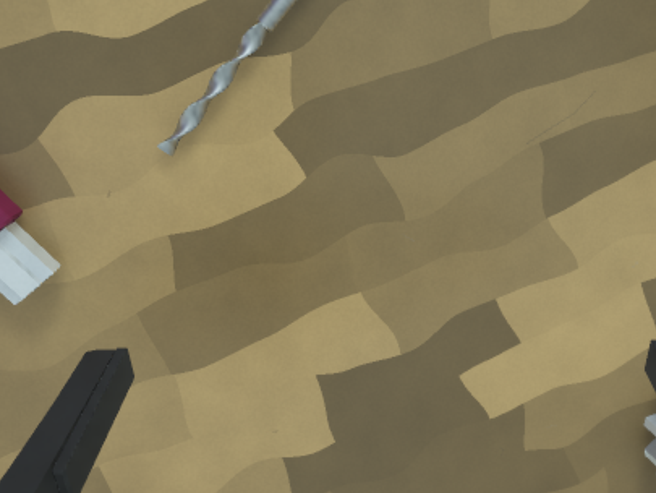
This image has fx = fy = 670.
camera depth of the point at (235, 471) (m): 0.192
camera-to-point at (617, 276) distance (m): 0.192
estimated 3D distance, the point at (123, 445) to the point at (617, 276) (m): 0.146
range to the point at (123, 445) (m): 0.187
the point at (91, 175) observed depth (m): 0.169
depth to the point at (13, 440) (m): 0.183
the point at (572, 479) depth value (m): 0.207
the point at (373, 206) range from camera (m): 0.178
